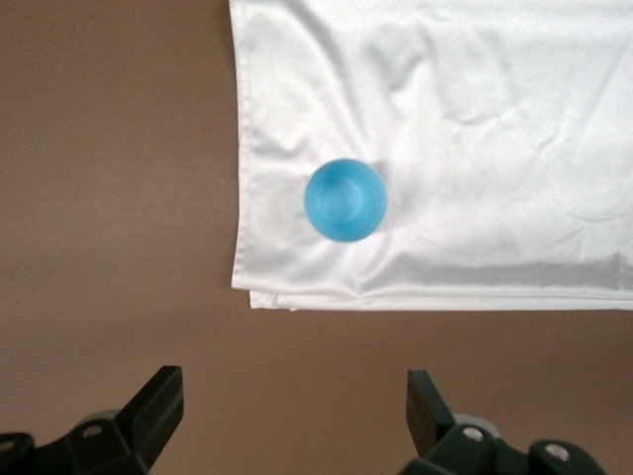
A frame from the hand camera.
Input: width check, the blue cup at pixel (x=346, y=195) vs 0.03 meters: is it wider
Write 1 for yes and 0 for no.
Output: 1
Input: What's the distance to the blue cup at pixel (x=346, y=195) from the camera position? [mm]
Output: 336
